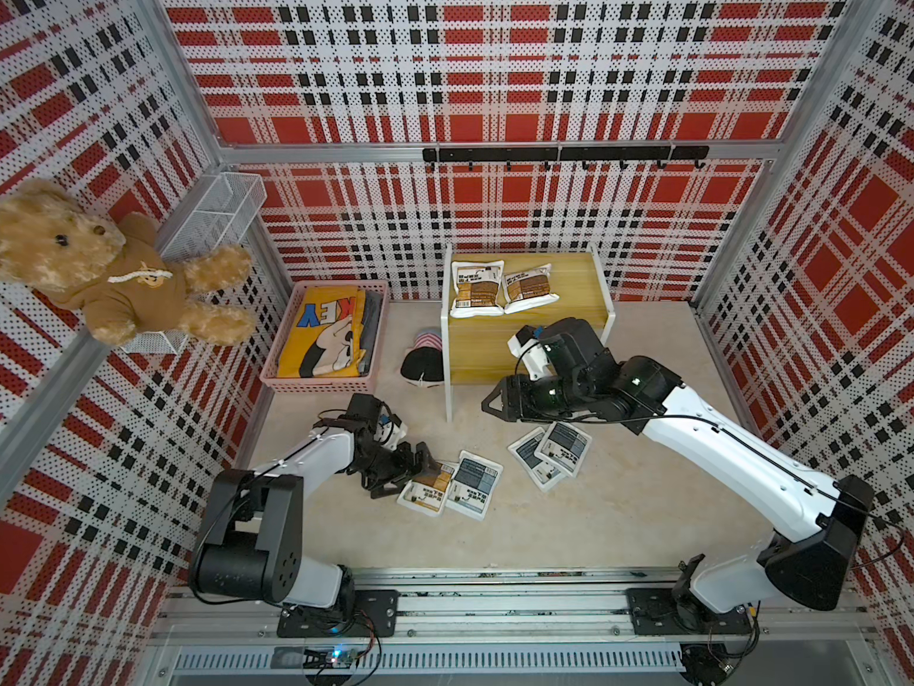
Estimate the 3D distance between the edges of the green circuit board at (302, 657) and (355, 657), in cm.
11.1
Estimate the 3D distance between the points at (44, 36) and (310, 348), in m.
0.652
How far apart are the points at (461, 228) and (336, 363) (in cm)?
45.9
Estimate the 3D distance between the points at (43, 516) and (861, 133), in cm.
138.1
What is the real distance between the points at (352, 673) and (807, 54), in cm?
135.0
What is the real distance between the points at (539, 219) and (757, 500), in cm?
81.5
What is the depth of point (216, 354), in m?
0.930
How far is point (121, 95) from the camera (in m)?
0.690
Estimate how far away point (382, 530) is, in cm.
84.6
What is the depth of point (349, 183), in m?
0.991
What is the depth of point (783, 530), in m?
0.432
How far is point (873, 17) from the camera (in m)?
0.728
